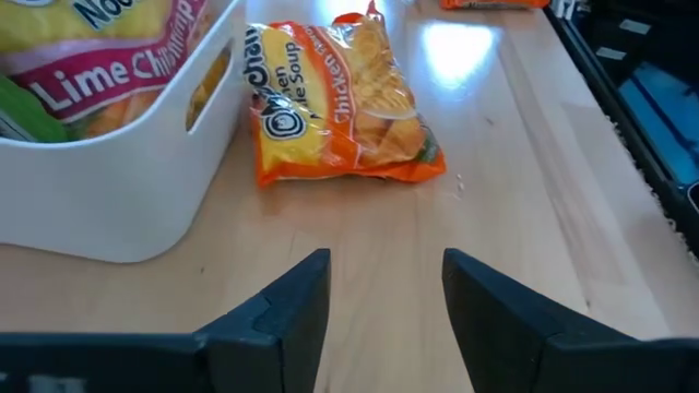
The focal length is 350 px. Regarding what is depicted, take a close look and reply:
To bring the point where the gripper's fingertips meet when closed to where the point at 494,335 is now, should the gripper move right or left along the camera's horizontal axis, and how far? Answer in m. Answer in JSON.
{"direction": "right", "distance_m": 0.020}

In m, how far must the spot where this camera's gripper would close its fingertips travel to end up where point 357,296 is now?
0.069

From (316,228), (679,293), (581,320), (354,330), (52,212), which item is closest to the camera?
(581,320)

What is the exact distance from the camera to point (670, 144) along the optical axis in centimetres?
30.6

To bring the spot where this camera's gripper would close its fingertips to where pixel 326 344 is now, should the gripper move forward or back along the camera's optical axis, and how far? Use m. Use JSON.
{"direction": "forward", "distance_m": 0.046}

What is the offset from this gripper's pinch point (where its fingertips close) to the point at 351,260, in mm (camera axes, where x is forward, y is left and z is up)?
(73, 11, -12)

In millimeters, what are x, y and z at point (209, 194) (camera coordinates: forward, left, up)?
(190, 77, 3)

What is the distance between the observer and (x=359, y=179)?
0.218 m

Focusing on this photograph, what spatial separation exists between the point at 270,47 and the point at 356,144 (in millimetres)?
82

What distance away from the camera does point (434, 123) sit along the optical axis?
266 mm

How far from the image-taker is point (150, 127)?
0.108 metres

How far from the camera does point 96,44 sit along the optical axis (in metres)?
0.113

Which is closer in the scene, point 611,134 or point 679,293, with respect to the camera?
point 679,293

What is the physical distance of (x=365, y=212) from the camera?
204 mm

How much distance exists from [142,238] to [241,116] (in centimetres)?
11.1

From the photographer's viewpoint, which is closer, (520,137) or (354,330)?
(354,330)

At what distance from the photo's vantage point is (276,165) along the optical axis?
0.187 m

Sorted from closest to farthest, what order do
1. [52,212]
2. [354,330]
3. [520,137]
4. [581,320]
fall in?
[581,320] → [52,212] → [354,330] → [520,137]

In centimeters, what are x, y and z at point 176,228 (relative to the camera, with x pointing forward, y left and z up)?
(16.0, 8.0, -1.3)

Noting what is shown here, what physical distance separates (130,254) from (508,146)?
0.825ft

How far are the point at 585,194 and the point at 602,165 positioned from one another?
45 mm

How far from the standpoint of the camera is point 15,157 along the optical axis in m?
0.097

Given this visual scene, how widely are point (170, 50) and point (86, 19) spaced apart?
0.109 ft

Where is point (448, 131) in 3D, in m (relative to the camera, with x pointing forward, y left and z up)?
(0.264, -0.072, 0.051)

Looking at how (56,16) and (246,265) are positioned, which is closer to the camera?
(56,16)

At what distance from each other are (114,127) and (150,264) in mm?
71

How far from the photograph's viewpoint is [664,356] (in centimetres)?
3.8
